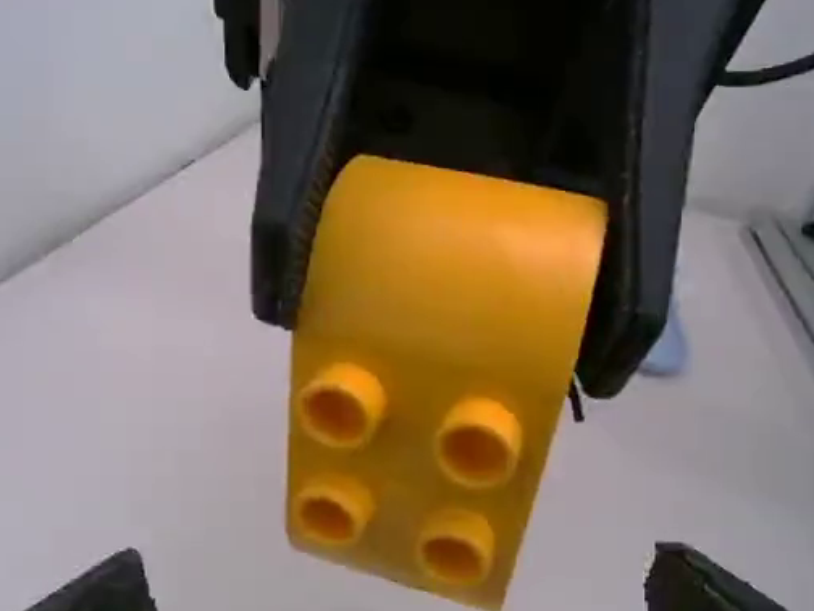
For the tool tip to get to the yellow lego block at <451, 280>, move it 5 mm to the right, 50 mm up and 7 mm back.
